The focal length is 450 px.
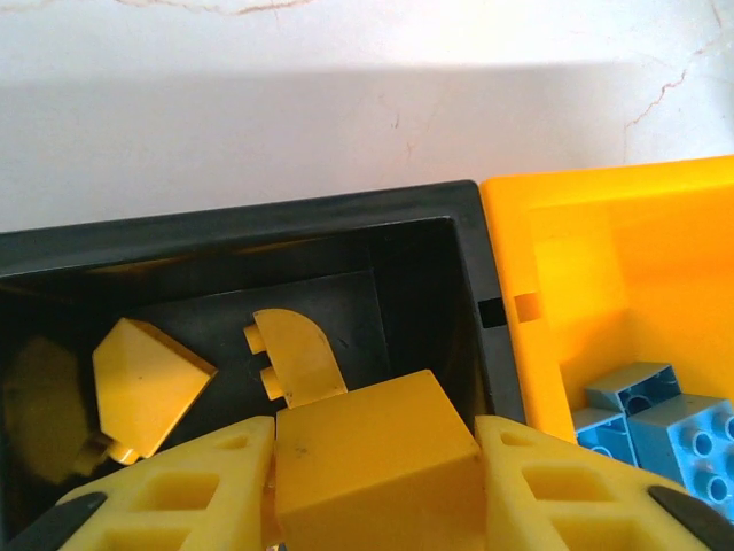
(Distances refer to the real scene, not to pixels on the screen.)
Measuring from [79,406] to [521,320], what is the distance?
119 mm

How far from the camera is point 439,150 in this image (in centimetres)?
20.1

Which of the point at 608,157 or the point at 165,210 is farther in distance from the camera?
the point at 608,157

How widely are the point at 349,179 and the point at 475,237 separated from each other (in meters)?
0.087

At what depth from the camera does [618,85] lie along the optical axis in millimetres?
233

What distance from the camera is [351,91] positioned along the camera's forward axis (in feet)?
0.639

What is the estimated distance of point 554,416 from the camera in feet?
0.367

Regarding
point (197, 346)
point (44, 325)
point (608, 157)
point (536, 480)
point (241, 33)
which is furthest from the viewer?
point (608, 157)

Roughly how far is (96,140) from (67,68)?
0.031 metres

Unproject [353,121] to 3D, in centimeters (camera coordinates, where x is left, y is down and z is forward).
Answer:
(0.6, -6.6, 19.3)

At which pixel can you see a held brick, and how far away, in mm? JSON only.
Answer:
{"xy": [379, 442], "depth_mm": 83}

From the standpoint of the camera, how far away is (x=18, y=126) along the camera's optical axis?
16.2cm

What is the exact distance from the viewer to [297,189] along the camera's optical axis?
7.22 inches

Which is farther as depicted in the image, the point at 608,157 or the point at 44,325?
the point at 608,157

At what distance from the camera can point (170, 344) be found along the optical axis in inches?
5.52

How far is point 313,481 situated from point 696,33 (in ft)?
1.024

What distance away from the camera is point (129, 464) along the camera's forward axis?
0.132 metres

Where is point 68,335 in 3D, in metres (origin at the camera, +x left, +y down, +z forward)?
(0.080, 0.016, 0.120)
